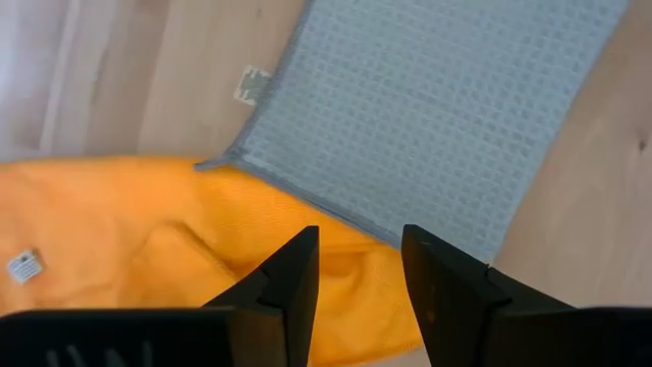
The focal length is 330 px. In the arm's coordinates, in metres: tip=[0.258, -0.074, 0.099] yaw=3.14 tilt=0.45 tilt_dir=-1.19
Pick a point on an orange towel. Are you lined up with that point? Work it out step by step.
Orange towel: pixel (153, 254)
Where the gripper would land: (373, 226)
Gap right in the image: about -0.151 m
Gap up in the image: about -0.019 m
Image right, in the arm's axes = (cos(yaw), sin(yaw)) = (cos(3.14), sin(3.14)) = (-1.000, 0.002)
Image up, in the arm's axes = (-sin(yaw), cos(yaw)) = (-0.002, -1.000)
Move = gap right * image right + gap up * image up = -0.151 * (-1.000, 0.002) + (-0.019) * (-0.002, -1.000) = (0.151, 0.019) m
Target = tip + move = (0.258, -0.074) + (0.151, 0.019) = (0.409, -0.055) m
Distance to move = sqrt(0.151^2 + 0.019^2) = 0.152 m
Lined up (within 0.02 m)? 0.152 >= 0.02, so no
